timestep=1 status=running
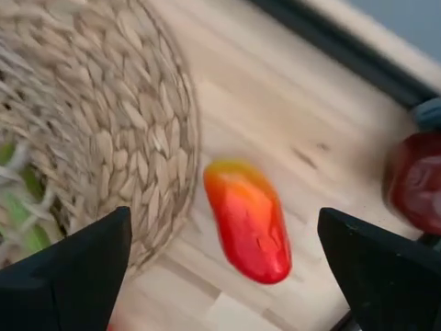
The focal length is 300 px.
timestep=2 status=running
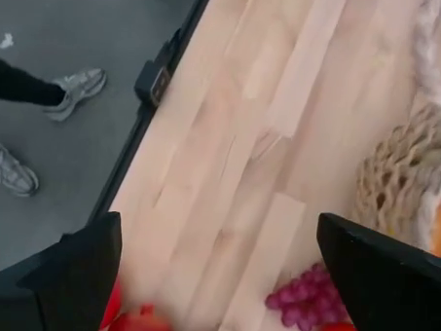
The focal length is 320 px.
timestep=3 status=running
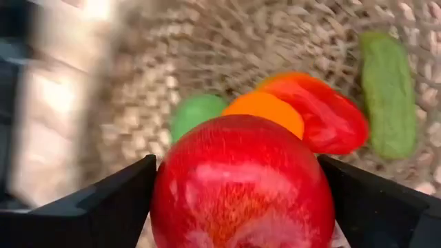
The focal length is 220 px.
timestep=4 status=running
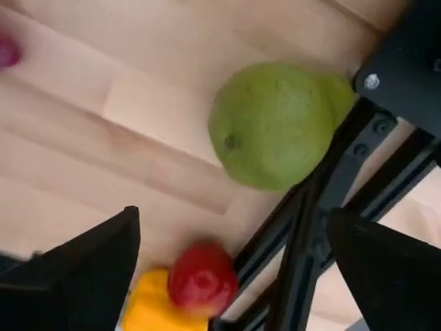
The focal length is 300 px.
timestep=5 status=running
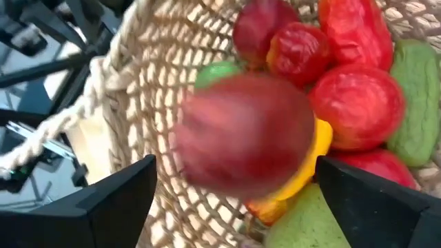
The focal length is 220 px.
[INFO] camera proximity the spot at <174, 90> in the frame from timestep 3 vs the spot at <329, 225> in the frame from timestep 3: the spot at <329, 225> in the frame from timestep 3
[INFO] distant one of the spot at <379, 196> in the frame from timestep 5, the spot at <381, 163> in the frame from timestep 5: the spot at <381, 163> in the frame from timestep 5
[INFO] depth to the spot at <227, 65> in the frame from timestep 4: 204 millimeters
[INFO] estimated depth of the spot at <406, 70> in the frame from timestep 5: 219 millimeters
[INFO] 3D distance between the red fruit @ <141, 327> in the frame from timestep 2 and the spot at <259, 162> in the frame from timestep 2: 245 millimeters
